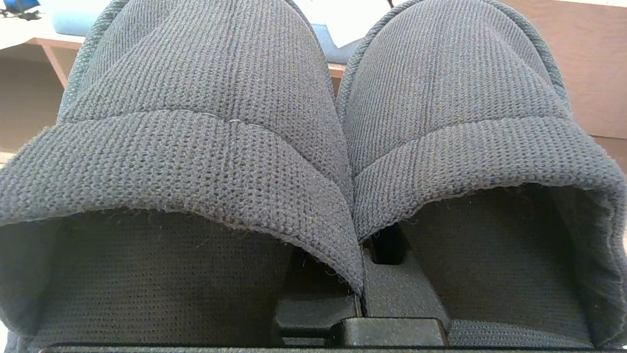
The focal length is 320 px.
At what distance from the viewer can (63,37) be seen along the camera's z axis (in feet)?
2.207

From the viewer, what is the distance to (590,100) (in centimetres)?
118.1

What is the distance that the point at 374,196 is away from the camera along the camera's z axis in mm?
93

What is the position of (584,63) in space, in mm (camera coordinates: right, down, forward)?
(938, -394, 1096)

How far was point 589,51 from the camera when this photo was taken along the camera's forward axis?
3.500ft

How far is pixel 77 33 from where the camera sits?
671 millimetres

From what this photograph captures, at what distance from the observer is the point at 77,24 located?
662 millimetres

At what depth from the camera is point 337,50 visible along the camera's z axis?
65.4 cm

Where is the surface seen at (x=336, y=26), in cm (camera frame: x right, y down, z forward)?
(4.1, -29.4, 61.7)

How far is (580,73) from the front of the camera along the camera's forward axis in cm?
111.8

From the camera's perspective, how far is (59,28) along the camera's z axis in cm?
67.1
